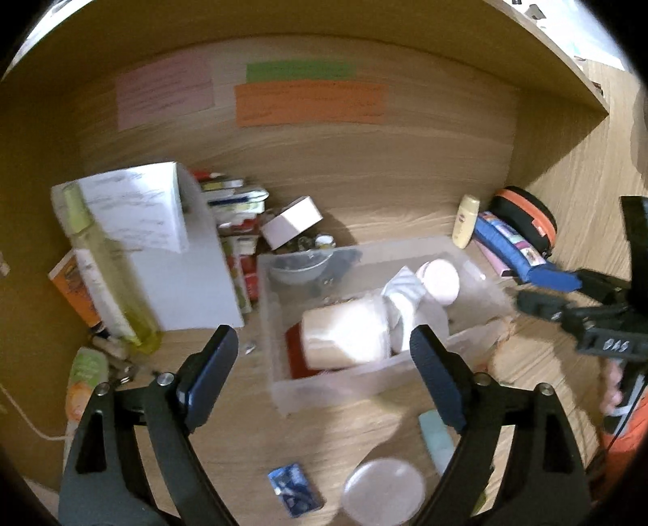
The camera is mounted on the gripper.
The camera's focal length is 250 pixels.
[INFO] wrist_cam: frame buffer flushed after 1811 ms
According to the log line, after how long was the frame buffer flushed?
1811 ms
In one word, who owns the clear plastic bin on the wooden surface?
Unknown
Let me check the distance from the surface at x=219, y=118 to the yellow-green bottle at x=109, y=275. [centimetres] A rough figure will do.
about 23 cm
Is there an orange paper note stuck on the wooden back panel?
Yes, an orange note is stuck on the back panel.
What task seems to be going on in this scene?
Possibly tidying or sorting small items
